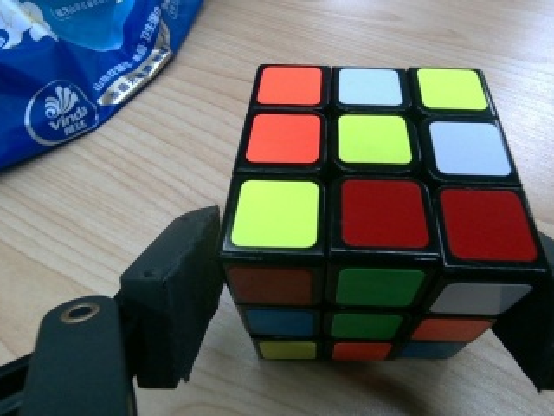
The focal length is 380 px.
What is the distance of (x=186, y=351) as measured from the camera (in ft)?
0.24

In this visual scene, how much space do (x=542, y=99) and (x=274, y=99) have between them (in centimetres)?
16.0

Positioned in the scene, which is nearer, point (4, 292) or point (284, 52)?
point (4, 292)

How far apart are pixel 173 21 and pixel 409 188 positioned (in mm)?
187

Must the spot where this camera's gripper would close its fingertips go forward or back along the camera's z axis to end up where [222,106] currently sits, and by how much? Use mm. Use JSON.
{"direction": "forward", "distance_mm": 65}

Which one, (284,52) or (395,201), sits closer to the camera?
(395,201)

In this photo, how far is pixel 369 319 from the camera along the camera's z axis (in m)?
0.08

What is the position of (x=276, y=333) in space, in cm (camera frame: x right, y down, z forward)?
(0.0, 2.9, 8.8)

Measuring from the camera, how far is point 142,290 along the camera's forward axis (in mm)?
65

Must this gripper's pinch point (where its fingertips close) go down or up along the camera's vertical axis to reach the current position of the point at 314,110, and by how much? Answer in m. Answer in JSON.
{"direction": "up", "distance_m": 0.026}

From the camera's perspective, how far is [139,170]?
155mm

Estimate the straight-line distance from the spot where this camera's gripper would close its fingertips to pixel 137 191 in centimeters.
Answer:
8.2

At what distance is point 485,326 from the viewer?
0.228 ft

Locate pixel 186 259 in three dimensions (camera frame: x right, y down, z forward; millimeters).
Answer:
(-17, 9, 71)

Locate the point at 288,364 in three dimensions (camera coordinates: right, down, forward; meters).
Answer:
(0.003, 0.044, 0.106)

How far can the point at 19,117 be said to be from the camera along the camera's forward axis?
15.3 centimetres

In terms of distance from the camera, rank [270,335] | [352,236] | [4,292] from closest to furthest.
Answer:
[352,236] → [270,335] → [4,292]

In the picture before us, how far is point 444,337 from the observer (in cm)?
8.5

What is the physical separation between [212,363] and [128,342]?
5.0cm

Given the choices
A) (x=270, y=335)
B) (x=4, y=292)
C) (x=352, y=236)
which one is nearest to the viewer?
(x=352, y=236)

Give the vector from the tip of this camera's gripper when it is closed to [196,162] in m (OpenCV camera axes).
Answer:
(-0.051, -0.025, 0.045)

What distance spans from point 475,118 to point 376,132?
20 mm

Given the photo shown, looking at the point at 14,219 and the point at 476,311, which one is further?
the point at 14,219

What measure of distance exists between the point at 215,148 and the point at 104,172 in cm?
4.4

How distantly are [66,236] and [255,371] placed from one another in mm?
82

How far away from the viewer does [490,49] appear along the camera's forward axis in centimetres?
19.3

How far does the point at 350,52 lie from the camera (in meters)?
0.20
